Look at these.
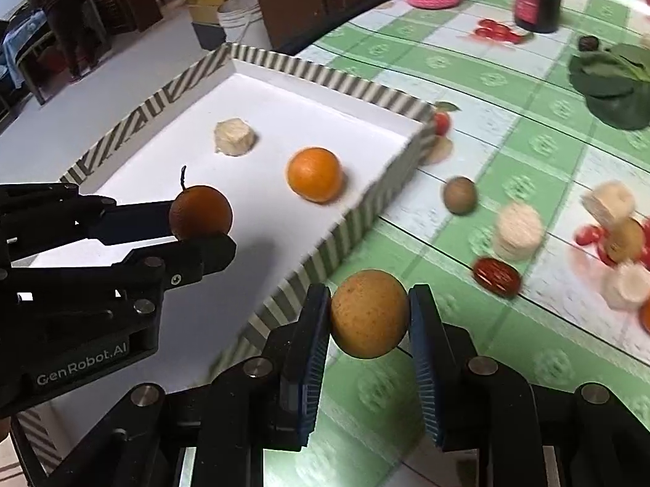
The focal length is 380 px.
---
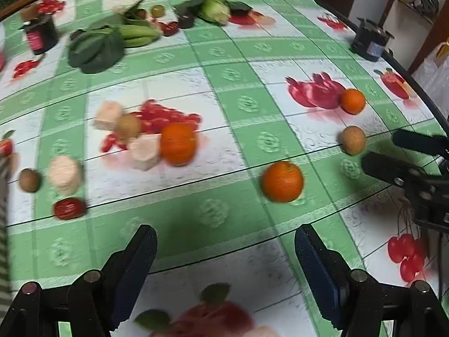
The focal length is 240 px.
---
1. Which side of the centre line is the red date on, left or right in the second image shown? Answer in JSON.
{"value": "left"}
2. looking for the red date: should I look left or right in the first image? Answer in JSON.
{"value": "right"}
